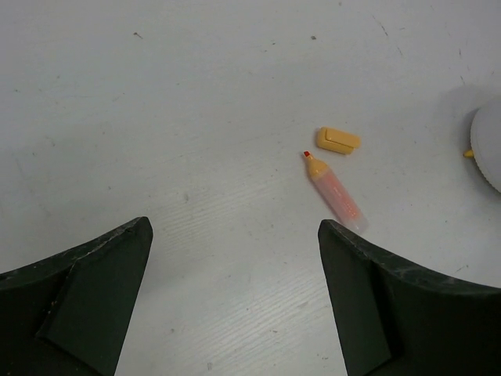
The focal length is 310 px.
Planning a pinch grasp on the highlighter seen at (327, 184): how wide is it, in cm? 2.3 cm
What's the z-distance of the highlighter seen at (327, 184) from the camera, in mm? 322 mm
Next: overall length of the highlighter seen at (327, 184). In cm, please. 10.4 cm
